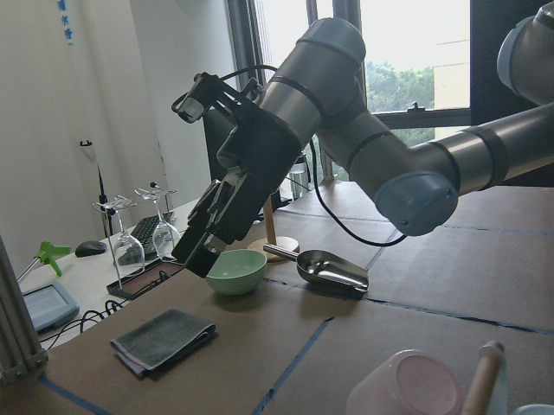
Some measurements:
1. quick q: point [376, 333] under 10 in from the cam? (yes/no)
No.
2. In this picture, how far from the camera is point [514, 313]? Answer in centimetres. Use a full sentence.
Looking through the camera, point [514, 313] is about 68.5 cm away.
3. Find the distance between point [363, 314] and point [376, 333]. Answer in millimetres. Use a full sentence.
The straight-line distance between point [363, 314] and point [376, 333] is 63 mm.
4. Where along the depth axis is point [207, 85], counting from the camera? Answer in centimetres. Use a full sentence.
Point [207, 85] has a depth from the camera of 42.6 cm.
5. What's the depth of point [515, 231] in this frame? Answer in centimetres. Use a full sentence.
From where the picture was taken, point [515, 231] is about 104.7 cm away.
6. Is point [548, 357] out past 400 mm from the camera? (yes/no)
Yes.
